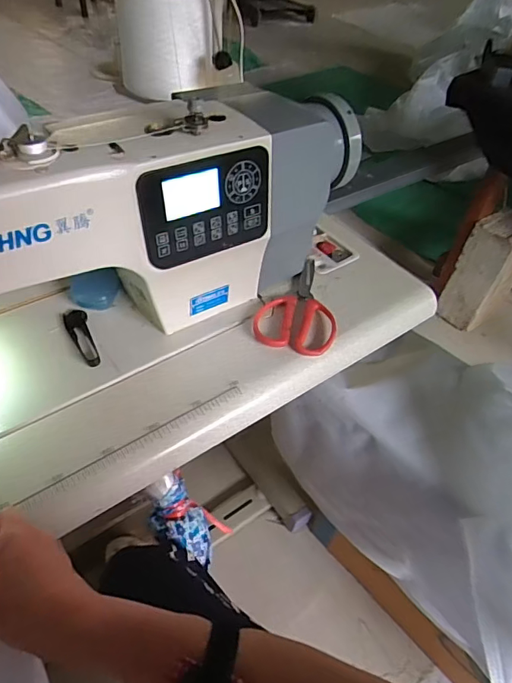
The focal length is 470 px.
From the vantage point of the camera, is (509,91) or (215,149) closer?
(215,149)

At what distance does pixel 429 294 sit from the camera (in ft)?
2.198

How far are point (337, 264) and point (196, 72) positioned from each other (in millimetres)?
406

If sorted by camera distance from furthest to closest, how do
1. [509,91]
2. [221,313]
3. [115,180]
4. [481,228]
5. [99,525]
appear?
1. [481,228]
2. [509,91]
3. [99,525]
4. [221,313]
5. [115,180]

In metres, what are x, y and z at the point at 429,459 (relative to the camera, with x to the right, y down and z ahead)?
(0.268, 0.183, 0.724)

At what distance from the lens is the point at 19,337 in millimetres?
564

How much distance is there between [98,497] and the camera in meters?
0.456

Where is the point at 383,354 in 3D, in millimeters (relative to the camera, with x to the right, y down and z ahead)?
(261, 26, 960)

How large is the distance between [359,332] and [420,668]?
823 millimetres

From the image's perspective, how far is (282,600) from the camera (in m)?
1.025

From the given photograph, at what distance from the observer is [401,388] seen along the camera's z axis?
2.648ft

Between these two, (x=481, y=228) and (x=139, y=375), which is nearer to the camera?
(x=139, y=375)

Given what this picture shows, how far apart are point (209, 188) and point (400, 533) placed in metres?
0.663

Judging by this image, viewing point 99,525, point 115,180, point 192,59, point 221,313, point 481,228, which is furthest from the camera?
point 481,228

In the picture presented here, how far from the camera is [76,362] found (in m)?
0.539

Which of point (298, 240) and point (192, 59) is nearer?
point (298, 240)

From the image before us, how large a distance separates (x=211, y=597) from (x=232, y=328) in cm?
32.5

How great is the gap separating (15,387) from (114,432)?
132mm

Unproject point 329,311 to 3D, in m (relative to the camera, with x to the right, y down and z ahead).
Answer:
(0.097, -0.040, 0.617)

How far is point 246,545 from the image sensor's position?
1.081m

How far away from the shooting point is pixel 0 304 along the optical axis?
1.989 ft

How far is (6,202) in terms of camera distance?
1.247ft

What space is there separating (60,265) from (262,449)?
0.861m
